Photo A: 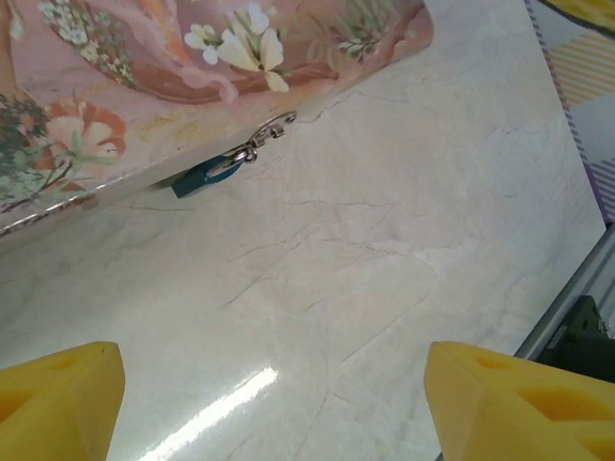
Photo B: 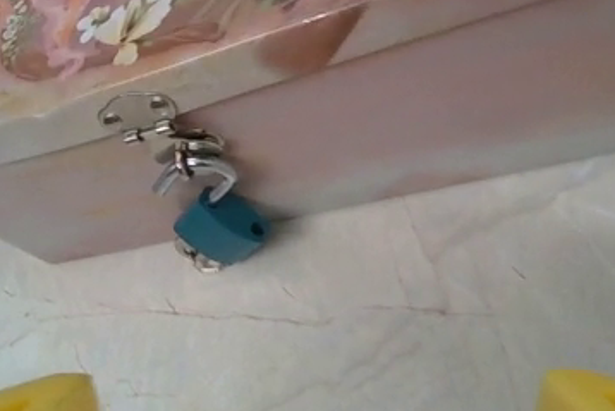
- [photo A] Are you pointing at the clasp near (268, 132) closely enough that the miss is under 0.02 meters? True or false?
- False
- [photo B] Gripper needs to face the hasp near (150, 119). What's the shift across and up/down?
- Left: 0.041 meters, then up: 0.004 meters
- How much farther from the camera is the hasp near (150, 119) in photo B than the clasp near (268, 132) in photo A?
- 0.024 meters
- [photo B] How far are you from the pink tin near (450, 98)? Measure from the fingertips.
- 0.093 meters
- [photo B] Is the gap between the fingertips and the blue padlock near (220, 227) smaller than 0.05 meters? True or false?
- False
